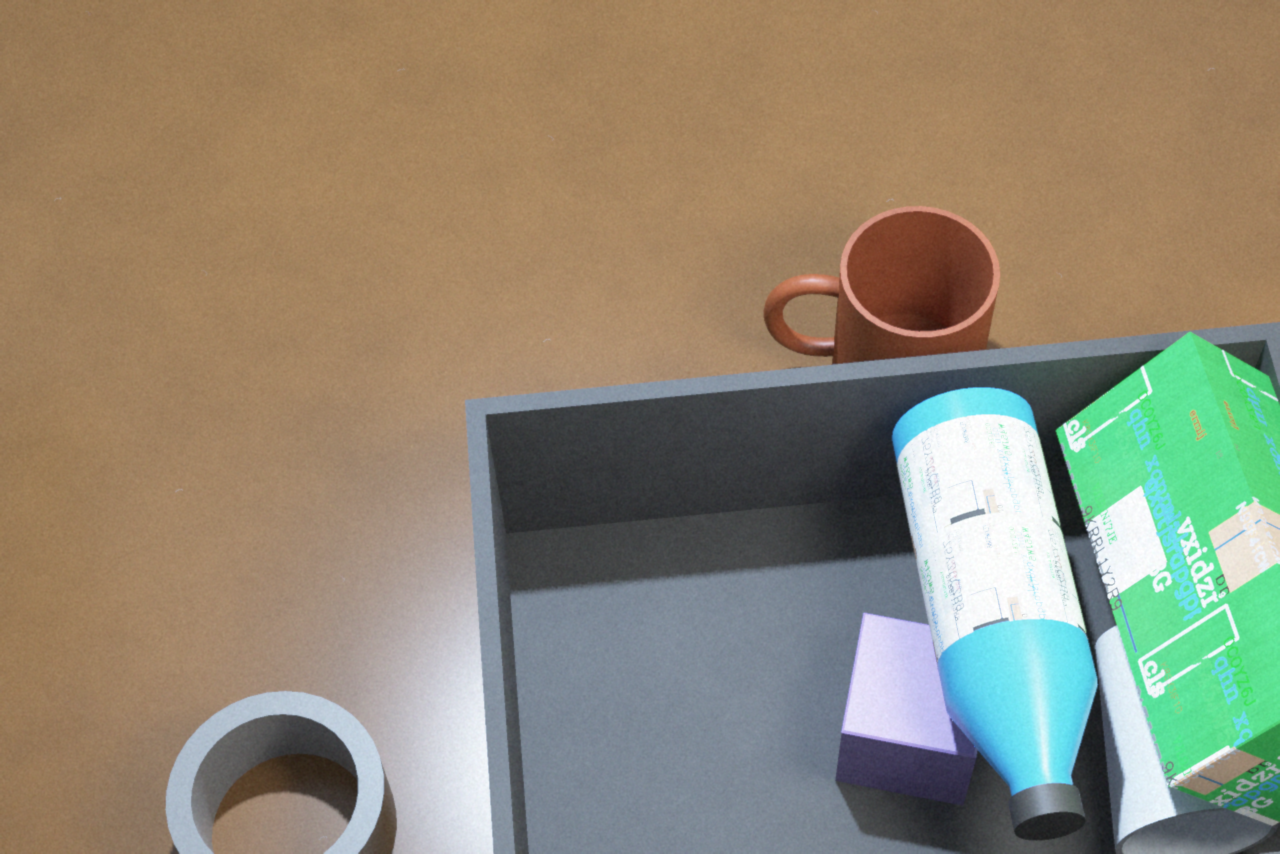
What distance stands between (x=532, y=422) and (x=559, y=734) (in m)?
0.15

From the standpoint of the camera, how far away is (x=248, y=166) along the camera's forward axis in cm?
122.6

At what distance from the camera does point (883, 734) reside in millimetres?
973

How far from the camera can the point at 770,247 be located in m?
1.19

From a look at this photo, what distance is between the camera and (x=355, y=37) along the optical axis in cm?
127.2

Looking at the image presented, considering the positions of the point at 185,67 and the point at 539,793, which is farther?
the point at 185,67

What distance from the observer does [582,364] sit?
45.35 inches

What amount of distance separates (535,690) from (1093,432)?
0.29m

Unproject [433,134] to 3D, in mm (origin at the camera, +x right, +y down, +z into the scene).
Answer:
(-117, -166, 1233)

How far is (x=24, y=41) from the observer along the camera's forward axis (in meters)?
1.28

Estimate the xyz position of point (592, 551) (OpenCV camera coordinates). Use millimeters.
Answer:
(-24, 62, 1092)

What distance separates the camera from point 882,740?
38.28 inches

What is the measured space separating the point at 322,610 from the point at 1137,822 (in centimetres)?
40.6

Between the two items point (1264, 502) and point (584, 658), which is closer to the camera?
point (1264, 502)

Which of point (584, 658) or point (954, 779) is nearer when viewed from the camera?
point (954, 779)

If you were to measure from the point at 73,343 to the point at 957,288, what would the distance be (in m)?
0.47

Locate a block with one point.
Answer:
(901,718)

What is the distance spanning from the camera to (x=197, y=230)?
3.950 feet

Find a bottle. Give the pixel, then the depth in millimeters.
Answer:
[999,596], 933 millimeters
